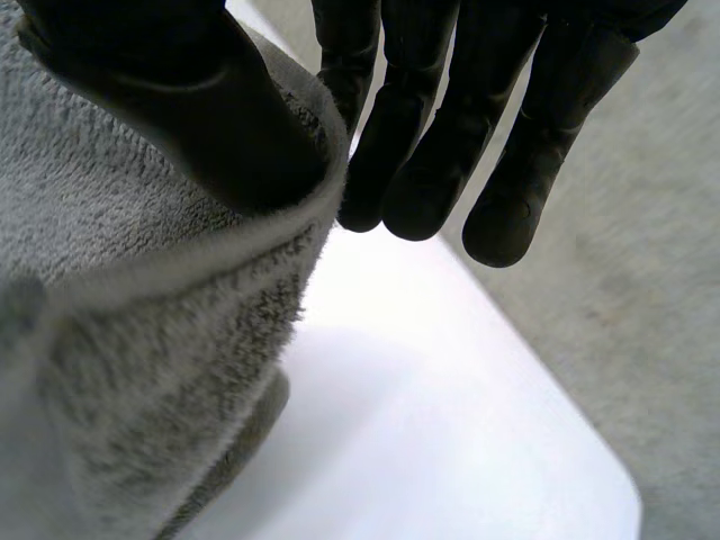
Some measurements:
How far from the camera would you say the point at (622, 459) is?
A. 31 cm
B. 63 cm
B

How far does the point at (459, 357) lie from the point of view of this shot?
A. 29 cm
B. 105 cm
C. 55 cm
C

40 cm: is the point at (651, 523) farther than that from the camera?
A. No
B. Yes
B

